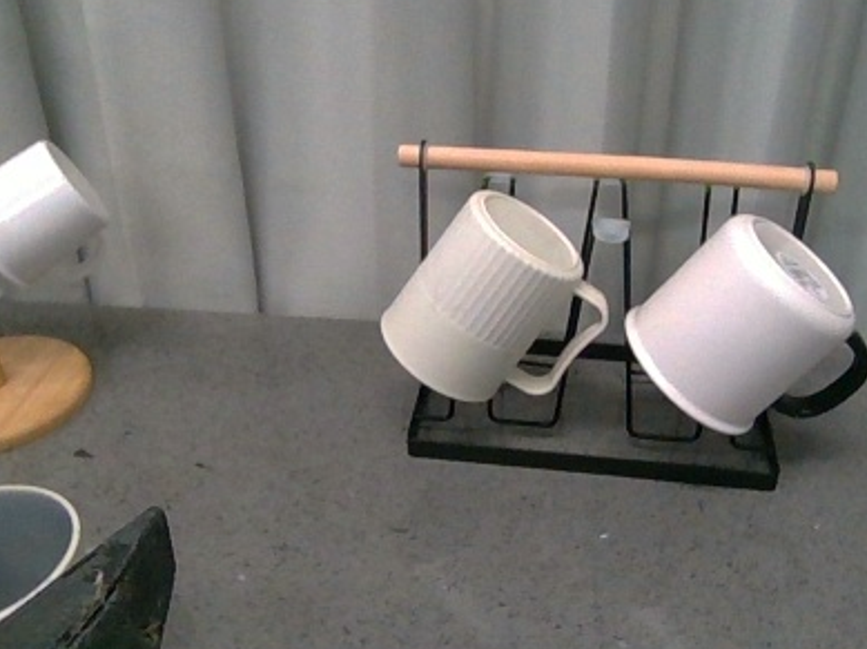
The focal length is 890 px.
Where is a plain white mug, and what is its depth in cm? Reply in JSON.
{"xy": [749, 315], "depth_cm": 44.7}
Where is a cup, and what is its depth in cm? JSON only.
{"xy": [502, 270], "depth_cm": 46.5}
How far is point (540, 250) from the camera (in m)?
0.485
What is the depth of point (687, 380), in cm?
47.0
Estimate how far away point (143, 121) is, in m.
0.623
